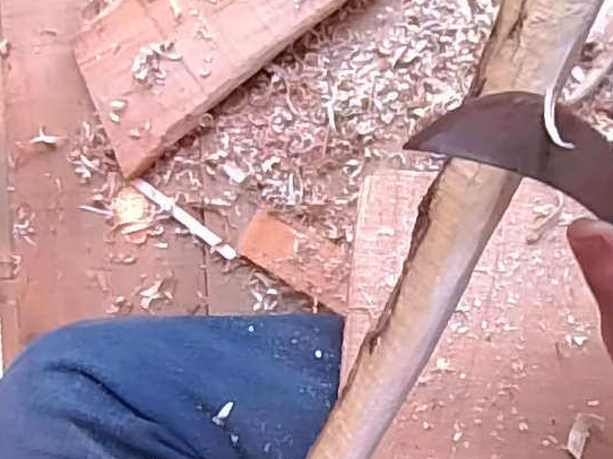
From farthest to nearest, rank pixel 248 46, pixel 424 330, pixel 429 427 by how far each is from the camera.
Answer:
pixel 248 46, pixel 429 427, pixel 424 330

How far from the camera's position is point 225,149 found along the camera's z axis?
0.57 meters

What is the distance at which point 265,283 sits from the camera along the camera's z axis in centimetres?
56.0

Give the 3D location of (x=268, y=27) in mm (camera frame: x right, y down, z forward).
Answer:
(-30, -160, 544)

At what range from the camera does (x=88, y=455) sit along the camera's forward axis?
1.022ft

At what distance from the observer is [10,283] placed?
591 millimetres

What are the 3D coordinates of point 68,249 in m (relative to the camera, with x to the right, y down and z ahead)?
(-0.207, 0.018, 0.588)

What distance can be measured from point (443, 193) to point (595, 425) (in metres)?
0.20

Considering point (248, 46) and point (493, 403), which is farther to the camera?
point (248, 46)

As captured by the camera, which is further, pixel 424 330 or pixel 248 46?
pixel 248 46

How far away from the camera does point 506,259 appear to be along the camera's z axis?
36.9 centimetres

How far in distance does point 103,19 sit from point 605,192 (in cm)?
47.5

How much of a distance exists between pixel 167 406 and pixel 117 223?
0.29m

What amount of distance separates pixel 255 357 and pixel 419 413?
0.320 feet

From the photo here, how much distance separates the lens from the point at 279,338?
0.39 metres

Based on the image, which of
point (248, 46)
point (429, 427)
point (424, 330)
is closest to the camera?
point (424, 330)

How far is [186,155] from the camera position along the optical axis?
57.6 centimetres

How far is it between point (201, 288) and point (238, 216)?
0.07 meters

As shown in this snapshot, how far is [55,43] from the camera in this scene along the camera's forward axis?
59.2cm

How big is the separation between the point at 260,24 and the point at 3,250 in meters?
0.30

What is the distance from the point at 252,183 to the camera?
1.855 ft

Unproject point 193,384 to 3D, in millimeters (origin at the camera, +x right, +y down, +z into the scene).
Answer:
(-58, 81, 340)

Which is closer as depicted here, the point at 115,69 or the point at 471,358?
the point at 471,358
